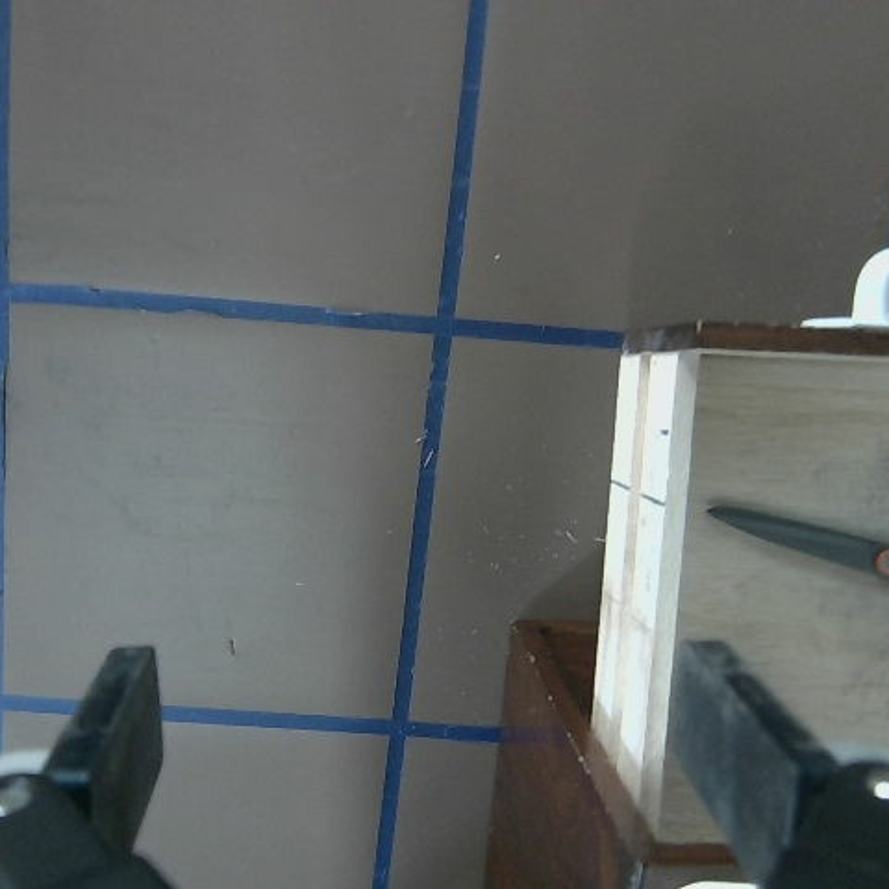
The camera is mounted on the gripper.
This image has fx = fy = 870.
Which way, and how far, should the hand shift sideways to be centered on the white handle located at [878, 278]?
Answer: The off-center distance of the white handle located at [878, 278] from the gripper centerline is 181 mm right.
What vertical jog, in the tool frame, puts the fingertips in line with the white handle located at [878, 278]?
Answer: In the gripper's frame, the vertical correction needed to align with the white handle located at [878, 278] is 64 mm up.
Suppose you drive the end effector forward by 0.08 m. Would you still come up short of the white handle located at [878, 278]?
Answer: Yes
